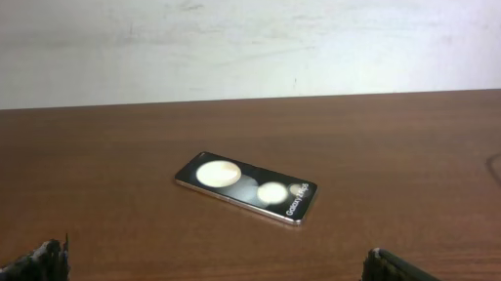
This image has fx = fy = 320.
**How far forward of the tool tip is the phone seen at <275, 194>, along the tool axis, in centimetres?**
Close to 23.5 cm.

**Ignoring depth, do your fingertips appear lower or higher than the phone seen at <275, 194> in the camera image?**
In the camera image, the fingertips appear lower than the phone seen at <275, 194>.

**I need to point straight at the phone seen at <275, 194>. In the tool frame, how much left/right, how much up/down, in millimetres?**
It's 63 mm to the right and 132 mm down in the gripper's frame.

